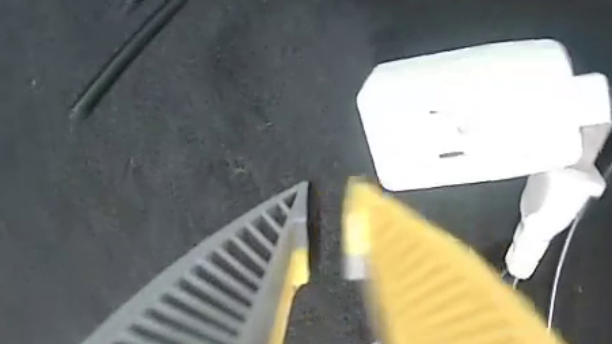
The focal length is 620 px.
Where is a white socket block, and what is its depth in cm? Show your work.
Position in the image: (470, 115)
Edge pixels: (365, 135), (607, 91)
Apparent span = √((607 − 365)² + (135 − 91)²) = 246 px
Actual span ≈ 5.5 cm
Distance = focal length × actual span / apparent span = 620 × 5.5 / 246 = 13.9 cm
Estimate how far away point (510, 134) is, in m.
0.137
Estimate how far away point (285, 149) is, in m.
0.169
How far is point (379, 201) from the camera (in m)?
0.132
